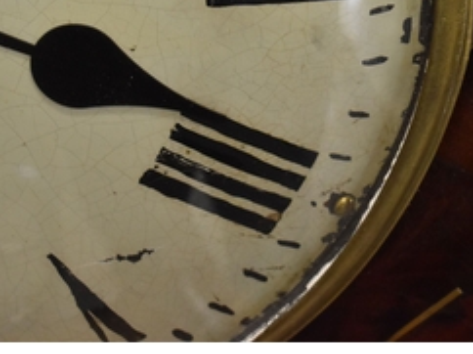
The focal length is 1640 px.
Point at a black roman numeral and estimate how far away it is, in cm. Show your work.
Pixel: (229, 177)
Edges: (147, 171), (300, 184)
Span in the image = sqrt((300 - 147)**2 + (184 - 171)**2) = 154 px
Actual span ~ 4.2 cm
Distance = focal length * actual span / span in the image = 1640 * 4.2 / 154 = 44.7 cm
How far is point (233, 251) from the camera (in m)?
0.453
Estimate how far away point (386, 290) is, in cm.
46.7
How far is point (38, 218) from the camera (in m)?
0.445
